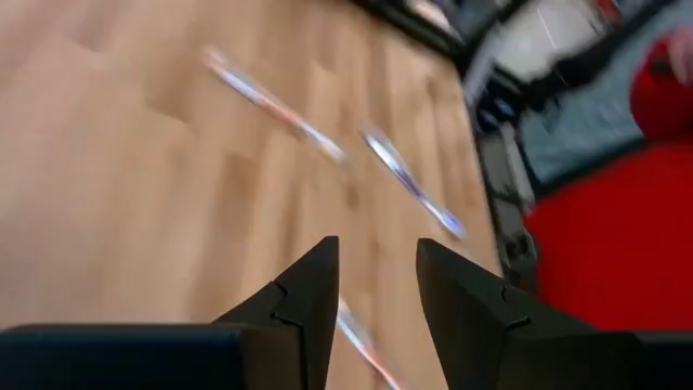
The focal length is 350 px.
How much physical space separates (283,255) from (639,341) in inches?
12.72

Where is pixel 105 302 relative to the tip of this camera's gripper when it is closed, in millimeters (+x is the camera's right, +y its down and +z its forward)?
(-187, 57, 142)

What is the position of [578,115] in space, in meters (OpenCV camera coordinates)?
(1.521, -0.546, 2.298)

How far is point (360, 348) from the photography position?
13.34 inches

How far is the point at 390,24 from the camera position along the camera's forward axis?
26.42 inches

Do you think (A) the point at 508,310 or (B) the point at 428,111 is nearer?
(A) the point at 508,310

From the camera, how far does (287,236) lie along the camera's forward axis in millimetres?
354

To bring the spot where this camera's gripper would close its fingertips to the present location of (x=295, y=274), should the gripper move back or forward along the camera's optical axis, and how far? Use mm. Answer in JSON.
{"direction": "back", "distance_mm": 31}

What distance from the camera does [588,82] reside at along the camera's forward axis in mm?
779

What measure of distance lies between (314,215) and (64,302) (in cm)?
22.1

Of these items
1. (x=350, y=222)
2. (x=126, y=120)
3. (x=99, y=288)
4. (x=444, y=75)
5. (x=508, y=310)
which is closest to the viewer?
(x=508, y=310)

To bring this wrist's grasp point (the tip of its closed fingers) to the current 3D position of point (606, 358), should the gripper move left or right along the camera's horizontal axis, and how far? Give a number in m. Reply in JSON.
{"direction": "right", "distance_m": 0.019}

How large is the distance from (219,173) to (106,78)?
13.5cm

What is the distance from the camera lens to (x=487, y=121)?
858 mm

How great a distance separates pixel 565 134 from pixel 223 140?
2.557 meters

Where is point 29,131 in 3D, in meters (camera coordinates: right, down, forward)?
(-0.252, -0.053, 0.275)

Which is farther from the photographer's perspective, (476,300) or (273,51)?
(273,51)

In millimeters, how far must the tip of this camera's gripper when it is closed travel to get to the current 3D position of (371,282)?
284

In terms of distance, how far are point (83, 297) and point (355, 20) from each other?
56.4cm

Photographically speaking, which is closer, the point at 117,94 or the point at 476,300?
the point at 476,300

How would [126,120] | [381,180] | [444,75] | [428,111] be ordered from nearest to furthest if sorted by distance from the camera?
[126,120] → [381,180] → [428,111] → [444,75]

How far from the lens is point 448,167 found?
1.830ft

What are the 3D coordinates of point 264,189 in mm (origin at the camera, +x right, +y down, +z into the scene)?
(-87, -9, 365)

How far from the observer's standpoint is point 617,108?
2.111 meters

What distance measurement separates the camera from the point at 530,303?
66 millimetres

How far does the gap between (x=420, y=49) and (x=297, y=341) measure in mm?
729

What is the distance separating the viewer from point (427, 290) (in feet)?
0.313
